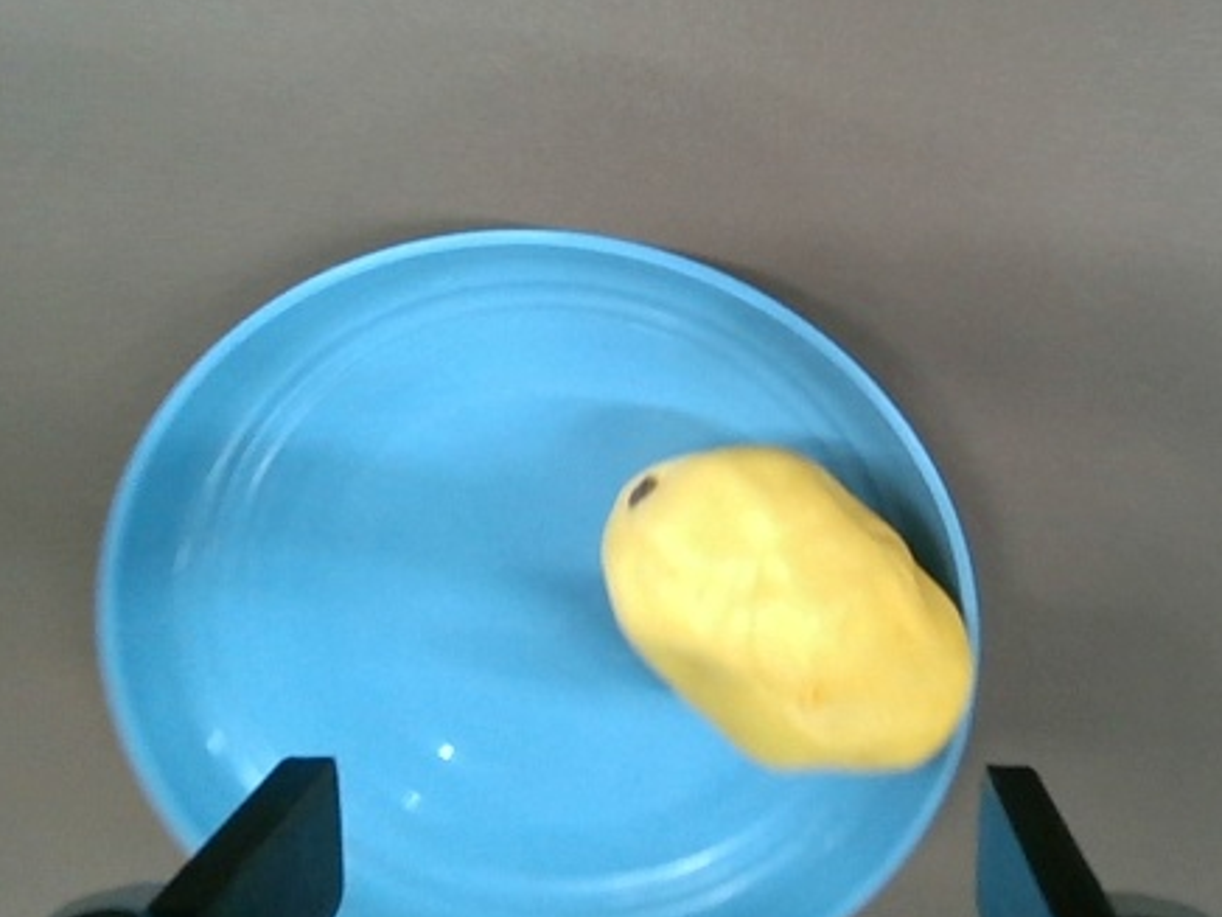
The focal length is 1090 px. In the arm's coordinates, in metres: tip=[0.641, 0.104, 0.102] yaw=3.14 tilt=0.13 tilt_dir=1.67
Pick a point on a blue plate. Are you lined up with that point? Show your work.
Blue plate: at (318, 556)
Spot straight below the gripper: (679, 636)
Offset right in the picture ≈ -0.087 m
Offset up in the picture ≈ -0.001 m
Picture right, in the arm's axes = (cos(yaw), sin(yaw)) = (cos(3.14), sin(3.14)) = (-1.000, 0.002)
Picture up, in the arm's axes = (-sin(yaw), cos(yaw)) = (-0.002, -1.000)
Move = offset right × picture right + offset up × picture up = -0.087 × (-1.000, 0.002) + (-0.001) × (-0.002, -1.000) = (0.087, 0.001) m
Goal = tip + move = (0.641, 0.104) + (0.087, 0.001) = (0.728, 0.105) m
Length of the move = √(0.087² + 0.001²) = 0.087 m
Lined up (within 0.02 m)? 0.087 ≥ 0.02, so no
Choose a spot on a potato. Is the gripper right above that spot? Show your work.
Potato: at (788, 607)
Spot straight below the gripper: (679, 636)
Offset right in the picture ≈ 0.021 m
Offset up in the picture ≈ 0.005 m
Picture right, in the arm's axes = (cos(yaw), sin(yaw)) = (cos(3.14), sin(3.14)) = (-1.000, 0.002)
Picture up, in the arm's axes = (-sin(yaw), cos(yaw)) = (-0.002, -1.000)
Move = offset right × picture right + offset up × picture up = 0.021 × (-1.000, 0.002) + 0.005 × (-0.002, -1.000) = (-0.021, -0.005) m
Goal = tip + move = (0.641, 0.104) + (-0.021, -0.005) = (0.620, 0.099) m
Length of the move = √((-0.021)² + (-0.005)²) = 0.022 m
Lined up (within 0.02 m)? 0.022 ≥ 0.02, so no
